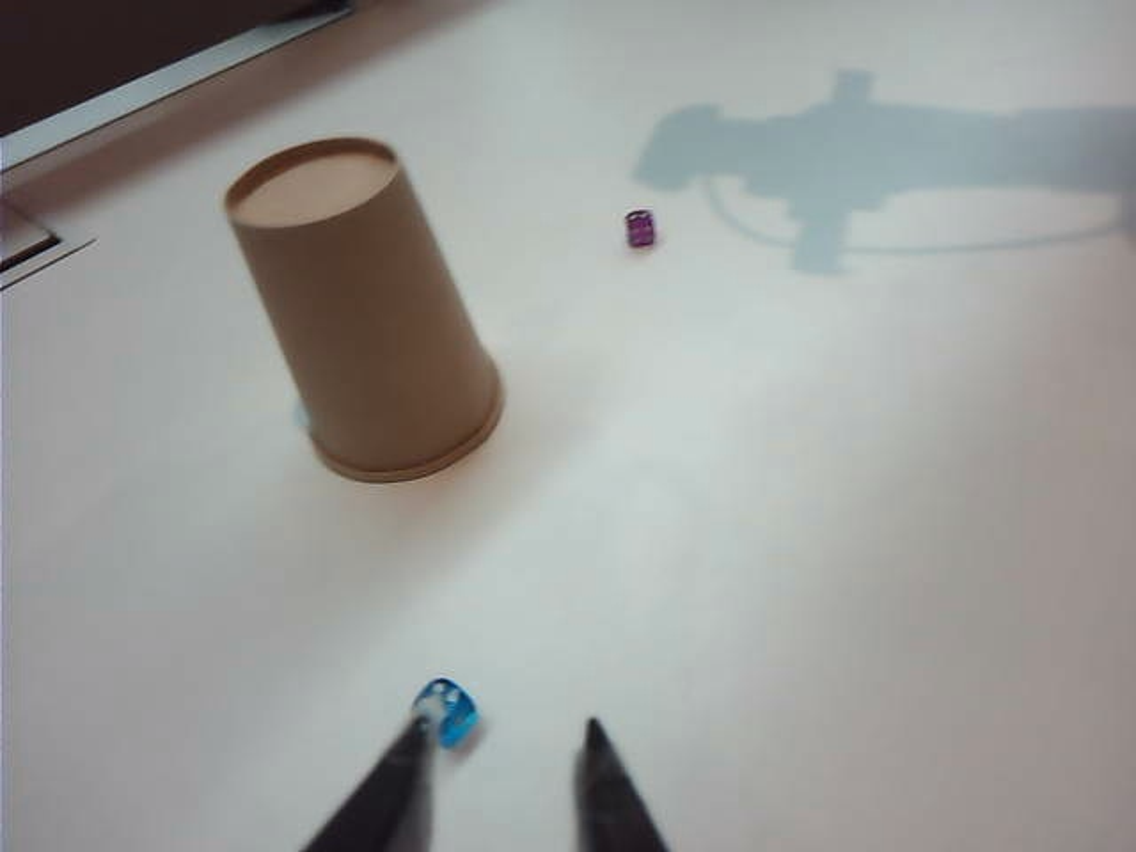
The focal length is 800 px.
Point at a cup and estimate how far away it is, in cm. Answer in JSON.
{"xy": [364, 318], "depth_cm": 23.6}
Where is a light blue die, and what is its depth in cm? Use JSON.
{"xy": [446, 712], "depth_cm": 20.0}
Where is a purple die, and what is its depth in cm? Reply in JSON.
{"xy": [641, 229], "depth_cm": 34.9}
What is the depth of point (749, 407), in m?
0.276
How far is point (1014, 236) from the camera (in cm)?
32.2
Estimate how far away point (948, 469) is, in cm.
24.5
